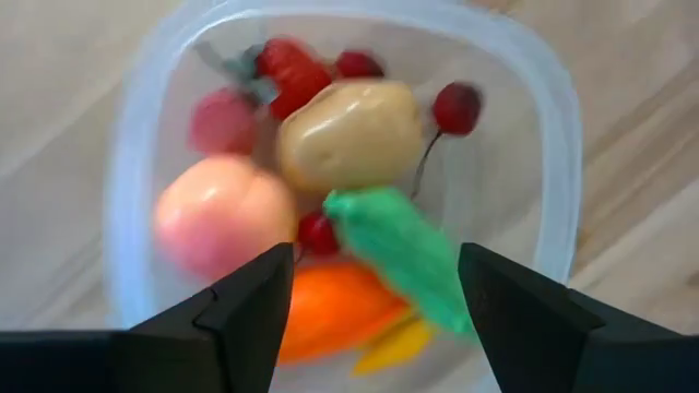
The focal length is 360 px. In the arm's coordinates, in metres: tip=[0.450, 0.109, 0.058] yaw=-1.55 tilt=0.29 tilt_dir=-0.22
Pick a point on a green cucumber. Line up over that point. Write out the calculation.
Green cucumber: at (404, 257)
Where the gripper would land: (375, 247)
Offset right in the image ~ 0.011 m
Offset up in the image ~ -0.003 m
Image right, in the arm's axes = (cos(yaw), sin(yaw)) = (cos(-1.55), sin(-1.55)) = (0.021, -1.000)
Image up, in the arm's axes = (-sin(yaw), cos(yaw)) = (1.000, 0.021)
Move = offset right * image right + offset up * image up = 0.011 * (0.021, -1.000) + (-0.003) * (1.000, 0.021) = (-0.003, -0.011) m
New position = tip + move = (0.450, 0.109) + (-0.003, -0.011) = (0.447, 0.098) m
Distance to move = sqrt((-0.003)**2 + (-0.011)**2) = 0.011 m
Already lined up (within 0.02 m)? 0.011 < 0.02, so yes
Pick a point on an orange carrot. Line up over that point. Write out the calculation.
Orange carrot: at (329, 321)
Where the gripper would land: (375, 247)
Offset right in the image ~ -0.018 m
Offset up in the image ~ -0.030 m
Image right, in the arm's axes = (cos(yaw), sin(yaw)) = (cos(-1.55), sin(-1.55)) = (0.021, -1.000)
Image up, in the arm's axes = (-sin(yaw), cos(yaw)) = (1.000, 0.021)
Move = offset right * image right + offset up * image up = -0.018 * (0.021, -1.000) + (-0.030) * (1.000, 0.021) = (-0.030, 0.017) m
New position = tip + move = (0.450, 0.109) + (-0.030, 0.017) = (0.420, 0.126) m
Distance to move = sqrt((-0.030)**2 + 0.017**2) = 0.034 m
Already lined up (within 0.02 m)? 0.034 >= 0.02, so no
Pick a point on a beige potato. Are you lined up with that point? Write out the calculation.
Beige potato: at (347, 135)
Where the gripper would land: (375, 247)
Offset right in the image ~ -0.010 m
Offset up in the image ~ 0.042 m
Image right, in the arm's axes = (cos(yaw), sin(yaw)) = (cos(-1.55), sin(-1.55)) = (0.021, -1.000)
Image up, in the arm's axes = (-sin(yaw), cos(yaw)) = (1.000, 0.021)
Move = offset right * image right + offset up * image up = -0.010 * (0.021, -1.000) + 0.042 * (1.000, 0.021) = (0.042, 0.011) m
New position = tip + move = (0.450, 0.109) + (0.042, 0.011) = (0.492, 0.120) m
Distance to move = sqrt(0.042**2 + 0.011**2) = 0.043 m
Lined up (within 0.02 m)? 0.043 >= 0.02, so no
